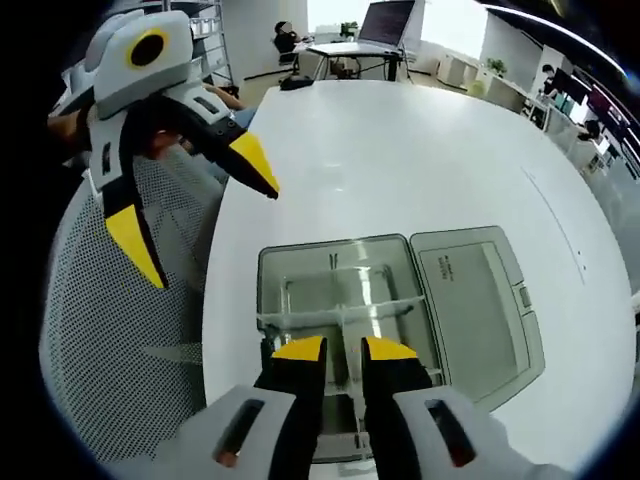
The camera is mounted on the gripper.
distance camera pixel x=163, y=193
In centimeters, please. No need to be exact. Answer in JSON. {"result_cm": 18}
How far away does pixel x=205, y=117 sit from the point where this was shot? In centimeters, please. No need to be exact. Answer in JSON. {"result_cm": 10}
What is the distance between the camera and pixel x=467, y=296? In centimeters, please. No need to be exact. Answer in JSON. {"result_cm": 15}
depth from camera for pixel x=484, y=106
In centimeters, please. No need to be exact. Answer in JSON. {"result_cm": 52}
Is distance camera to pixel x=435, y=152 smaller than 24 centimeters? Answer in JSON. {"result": false}
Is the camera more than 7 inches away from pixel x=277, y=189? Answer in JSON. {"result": false}
